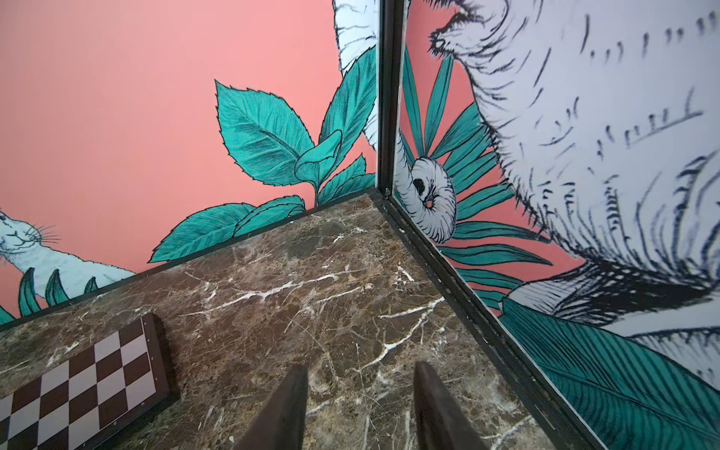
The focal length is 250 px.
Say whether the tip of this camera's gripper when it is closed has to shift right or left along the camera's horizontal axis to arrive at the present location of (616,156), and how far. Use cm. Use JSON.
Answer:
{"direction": "right", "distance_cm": 23.7}

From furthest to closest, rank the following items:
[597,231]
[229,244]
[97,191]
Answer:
1. [229,244]
2. [97,191]
3. [597,231]

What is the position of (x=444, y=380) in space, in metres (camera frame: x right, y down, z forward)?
(0.125, 0.199, 0.360)

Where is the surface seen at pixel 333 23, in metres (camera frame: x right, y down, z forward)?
(-0.038, -0.320, 0.415)

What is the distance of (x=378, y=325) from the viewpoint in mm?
414

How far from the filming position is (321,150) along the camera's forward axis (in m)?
0.55

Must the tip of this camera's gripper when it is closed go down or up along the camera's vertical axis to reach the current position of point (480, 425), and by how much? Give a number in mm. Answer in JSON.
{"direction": "down", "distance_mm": 183}

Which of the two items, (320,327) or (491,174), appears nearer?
(491,174)

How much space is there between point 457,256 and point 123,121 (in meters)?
0.60

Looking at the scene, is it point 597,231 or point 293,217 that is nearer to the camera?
point 597,231

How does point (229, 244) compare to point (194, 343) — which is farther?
point (229, 244)

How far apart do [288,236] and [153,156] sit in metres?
0.26

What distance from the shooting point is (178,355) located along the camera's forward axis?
15.60 inches

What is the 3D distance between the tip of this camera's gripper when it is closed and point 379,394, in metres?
0.31

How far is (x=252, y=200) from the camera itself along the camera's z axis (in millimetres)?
549

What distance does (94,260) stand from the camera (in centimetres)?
47.4

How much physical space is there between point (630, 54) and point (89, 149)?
647 millimetres

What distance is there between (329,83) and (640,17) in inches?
15.77

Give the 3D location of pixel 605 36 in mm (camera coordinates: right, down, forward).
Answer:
(209, -152, 210)

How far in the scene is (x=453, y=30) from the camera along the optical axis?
0.34 metres

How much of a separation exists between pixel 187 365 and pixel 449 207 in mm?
505

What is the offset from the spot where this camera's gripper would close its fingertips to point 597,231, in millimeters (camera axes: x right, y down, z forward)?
(253, -50, 170)

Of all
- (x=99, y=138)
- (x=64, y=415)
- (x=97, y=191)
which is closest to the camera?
(x=64, y=415)

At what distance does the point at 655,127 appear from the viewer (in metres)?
0.20

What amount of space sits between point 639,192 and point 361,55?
0.43 metres

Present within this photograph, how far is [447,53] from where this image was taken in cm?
36.8

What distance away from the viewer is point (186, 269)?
50.1cm
